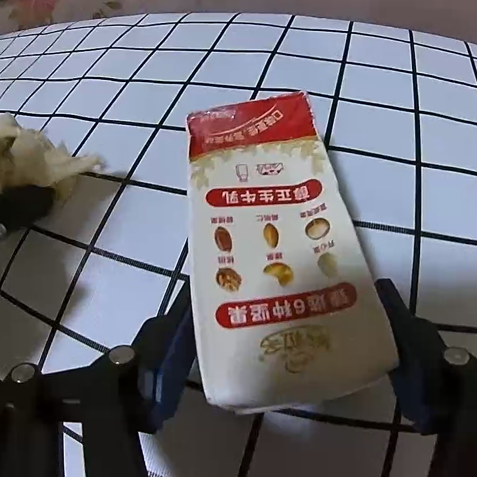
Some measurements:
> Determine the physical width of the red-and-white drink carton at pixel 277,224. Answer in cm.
approx. 4.9 centimetres
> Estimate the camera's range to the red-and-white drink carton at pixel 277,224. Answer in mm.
approx. 107 millimetres
